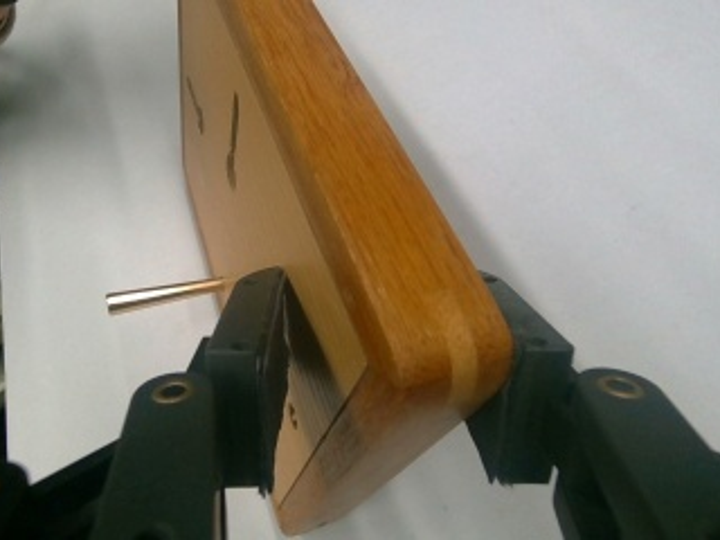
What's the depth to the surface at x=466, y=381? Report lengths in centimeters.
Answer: 6.9 centimeters
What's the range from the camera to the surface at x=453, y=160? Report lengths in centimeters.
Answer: 21.9 centimeters
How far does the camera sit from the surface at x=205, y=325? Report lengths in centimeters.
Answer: 20.1 centimeters
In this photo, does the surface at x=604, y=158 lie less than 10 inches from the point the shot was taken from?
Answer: Yes
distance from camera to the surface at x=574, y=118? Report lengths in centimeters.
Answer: 21.9 centimeters
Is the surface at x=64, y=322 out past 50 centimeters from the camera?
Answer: No
